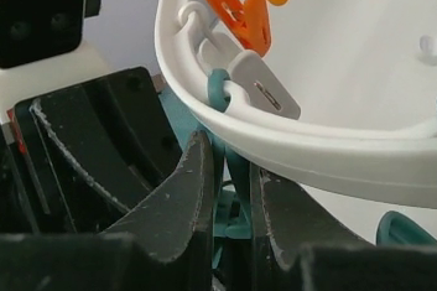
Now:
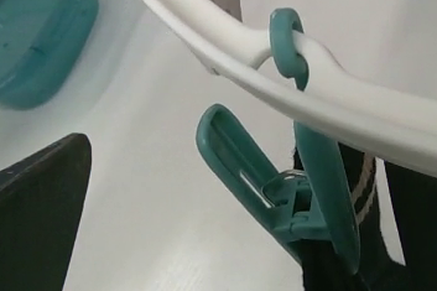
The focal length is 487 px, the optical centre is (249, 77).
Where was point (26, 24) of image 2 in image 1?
hidden
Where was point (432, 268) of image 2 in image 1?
on the gripper
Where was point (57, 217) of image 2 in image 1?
on the gripper
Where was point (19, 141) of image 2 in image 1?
hidden
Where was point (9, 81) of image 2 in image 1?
hidden
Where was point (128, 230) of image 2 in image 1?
out of view
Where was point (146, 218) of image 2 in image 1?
out of view
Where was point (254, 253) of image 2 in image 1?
out of view
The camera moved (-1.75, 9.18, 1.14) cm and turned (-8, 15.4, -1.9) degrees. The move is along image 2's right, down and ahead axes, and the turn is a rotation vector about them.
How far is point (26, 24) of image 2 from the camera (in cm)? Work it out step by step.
Match in image 1: hidden, so can't triangulate
Depth ~ 72.0 cm
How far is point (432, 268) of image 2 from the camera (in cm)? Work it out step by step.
Match in image 1: it moves with the camera, so can't triangulate
Depth ~ 11.2 cm
